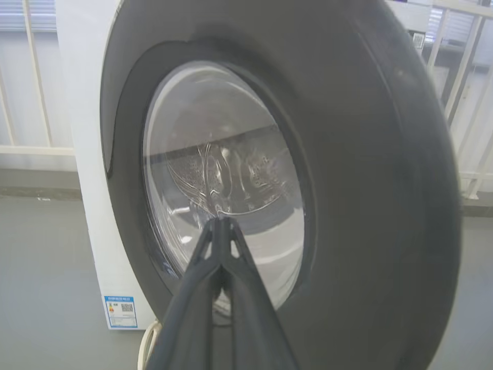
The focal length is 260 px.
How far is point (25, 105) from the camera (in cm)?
110.5
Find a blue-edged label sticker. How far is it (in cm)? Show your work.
Pixel: (119, 304)
Endpoints: (107, 311), (134, 311)
Apparent span = 134 - 107 = 27 px
True span ~ 6.5 cm
Depth = focal length * true span / apparent span = 260 * 6.5 / 27 = 62.6 cm
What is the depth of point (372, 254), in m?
0.135
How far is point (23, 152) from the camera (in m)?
1.178
